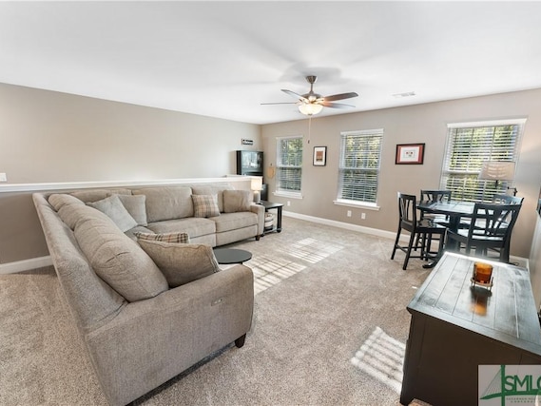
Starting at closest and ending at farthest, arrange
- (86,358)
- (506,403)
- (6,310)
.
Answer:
(506,403) → (86,358) → (6,310)

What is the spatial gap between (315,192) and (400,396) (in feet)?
14.9

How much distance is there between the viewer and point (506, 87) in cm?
313

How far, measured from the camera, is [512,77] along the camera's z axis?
2766 mm

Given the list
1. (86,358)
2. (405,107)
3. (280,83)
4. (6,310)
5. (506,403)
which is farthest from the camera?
(405,107)

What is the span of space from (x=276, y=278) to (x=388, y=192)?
9.67 ft

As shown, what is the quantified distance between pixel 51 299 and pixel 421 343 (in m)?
3.08

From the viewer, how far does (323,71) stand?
2.80 meters

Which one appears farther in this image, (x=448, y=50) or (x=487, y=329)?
(x=448, y=50)

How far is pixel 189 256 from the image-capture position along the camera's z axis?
1.43m

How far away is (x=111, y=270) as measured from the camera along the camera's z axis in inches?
47.2

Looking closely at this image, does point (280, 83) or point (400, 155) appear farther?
point (400, 155)

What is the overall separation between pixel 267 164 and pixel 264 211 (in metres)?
2.62

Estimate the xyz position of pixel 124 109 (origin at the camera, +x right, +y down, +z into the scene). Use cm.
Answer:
(-269, -172, 449)

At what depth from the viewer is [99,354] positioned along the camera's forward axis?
3.61 ft

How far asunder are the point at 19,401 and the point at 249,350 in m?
1.31

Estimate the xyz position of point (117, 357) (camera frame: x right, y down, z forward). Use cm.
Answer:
(-72, 73, 115)

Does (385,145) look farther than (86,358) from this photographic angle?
Yes

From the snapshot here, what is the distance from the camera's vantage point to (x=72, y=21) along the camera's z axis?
1933mm

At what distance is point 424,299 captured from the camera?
140cm

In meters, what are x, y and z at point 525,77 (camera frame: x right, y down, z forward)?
(2.91, -1.44, 2.76)

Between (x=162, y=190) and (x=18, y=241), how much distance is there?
170cm

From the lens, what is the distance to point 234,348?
177cm
